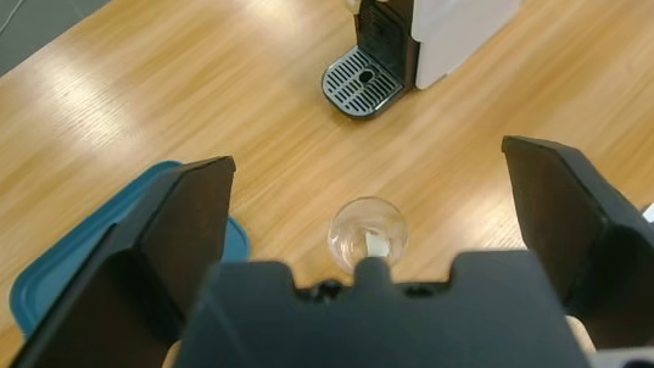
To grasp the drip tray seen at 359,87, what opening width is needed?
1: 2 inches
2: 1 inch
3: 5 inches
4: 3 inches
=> 4: 3 inches
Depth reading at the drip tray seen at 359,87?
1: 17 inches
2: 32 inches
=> 1: 17 inches
